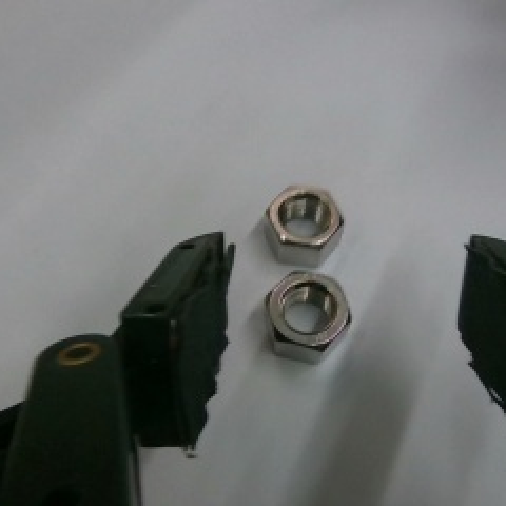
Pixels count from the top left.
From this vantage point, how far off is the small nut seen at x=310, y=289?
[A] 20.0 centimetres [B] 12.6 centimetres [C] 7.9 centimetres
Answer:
[B]
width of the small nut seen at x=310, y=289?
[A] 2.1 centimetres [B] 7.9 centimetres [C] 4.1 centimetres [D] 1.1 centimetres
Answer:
[A]
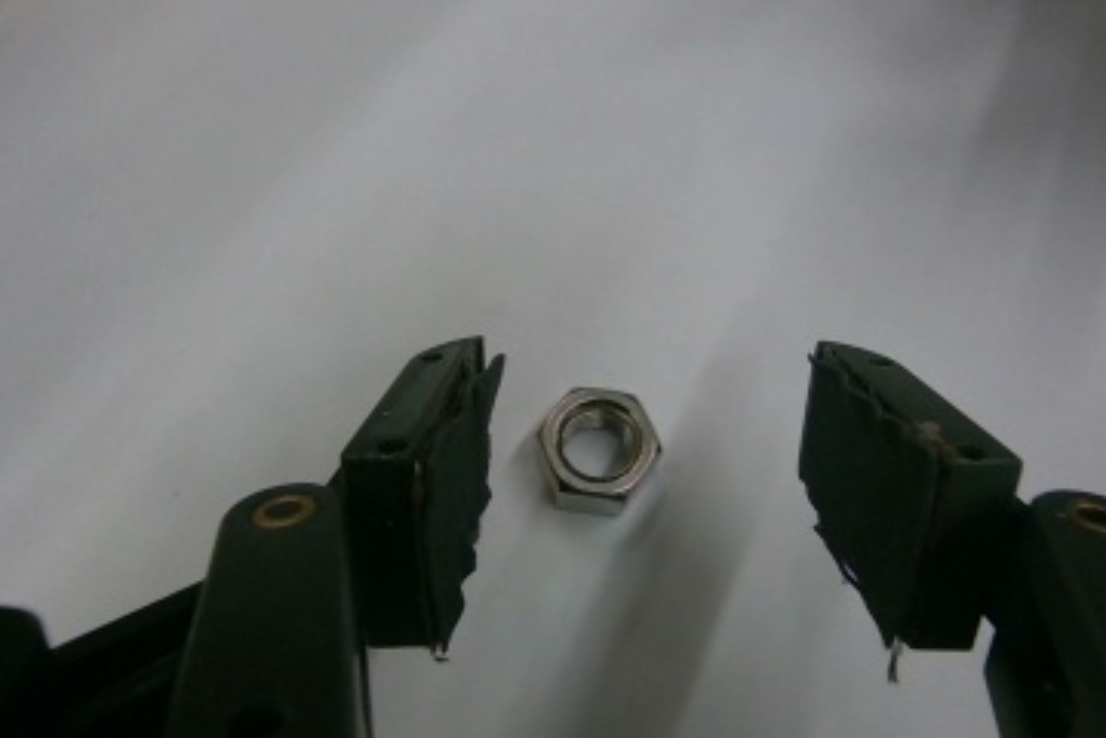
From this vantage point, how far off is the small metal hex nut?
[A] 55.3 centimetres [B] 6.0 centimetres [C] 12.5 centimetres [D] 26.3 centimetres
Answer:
[C]
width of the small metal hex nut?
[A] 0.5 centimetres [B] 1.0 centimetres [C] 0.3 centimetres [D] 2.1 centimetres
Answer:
[D]
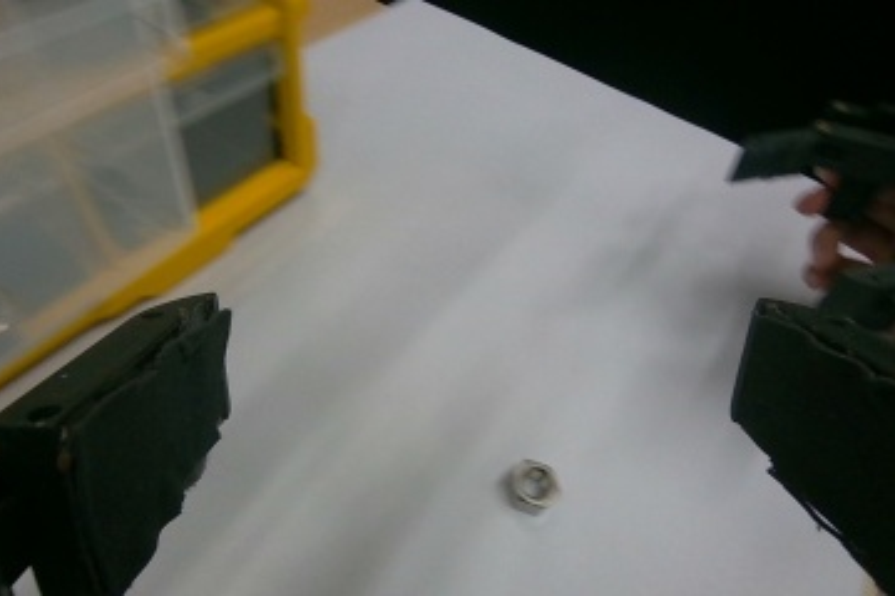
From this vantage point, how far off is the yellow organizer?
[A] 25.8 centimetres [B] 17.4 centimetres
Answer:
[A]
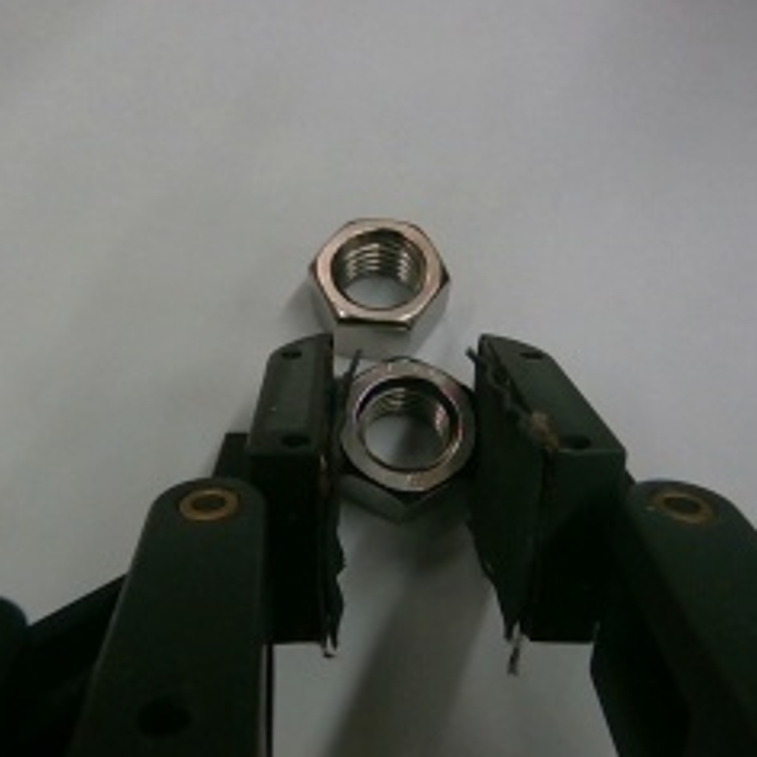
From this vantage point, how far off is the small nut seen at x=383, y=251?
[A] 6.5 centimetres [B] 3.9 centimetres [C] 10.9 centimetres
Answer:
[C]
